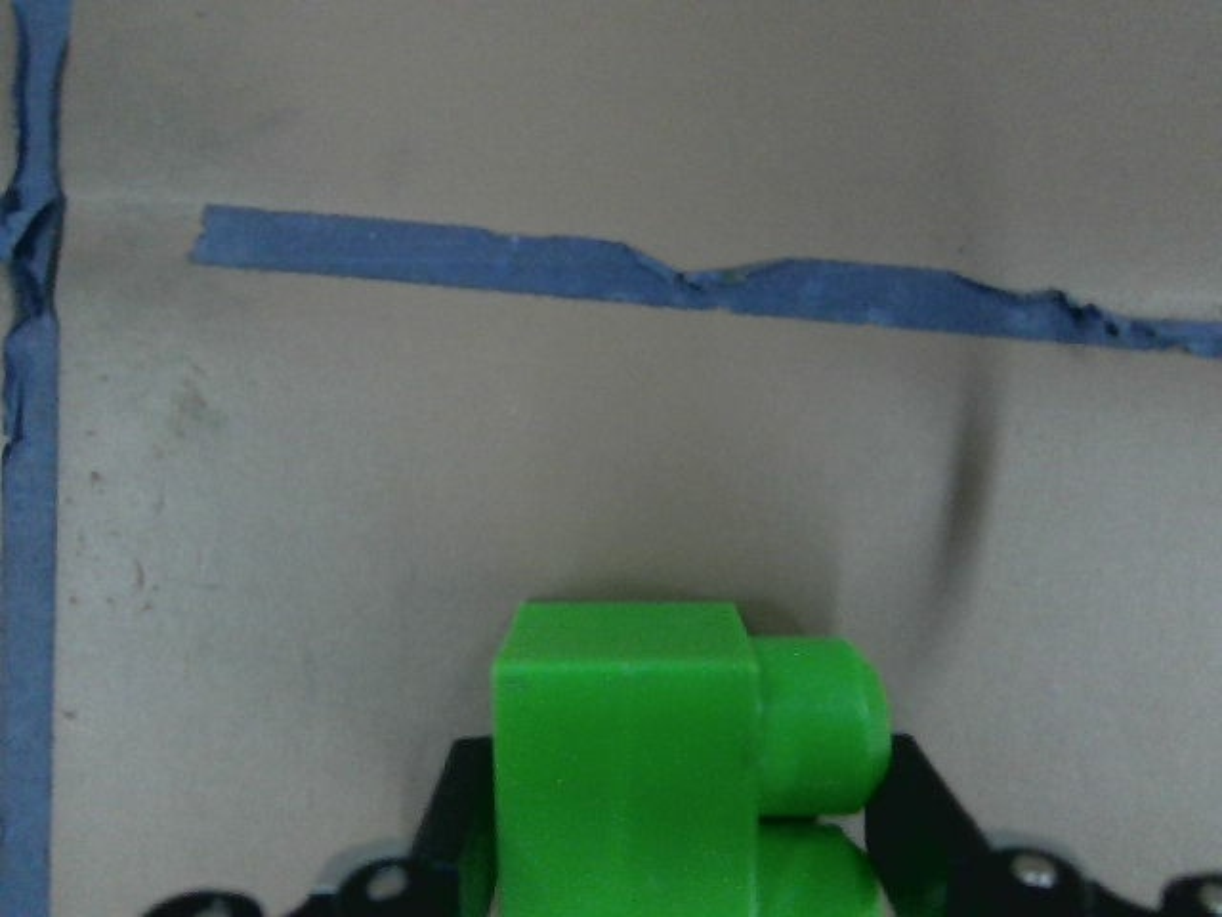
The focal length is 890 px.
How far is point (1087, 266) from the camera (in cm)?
14.7
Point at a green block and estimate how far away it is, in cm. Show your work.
Location: (655, 726)
Endpoints: (495, 760), (886, 760)
Size in the image = 886 - 495 = 391 px
Physical size ~ 5.8 cm
Distance = focal length * physical size / size in the image = 890 * 5.8 / 391 = 13.2 cm
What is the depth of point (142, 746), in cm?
16.1
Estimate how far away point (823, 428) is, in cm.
15.1
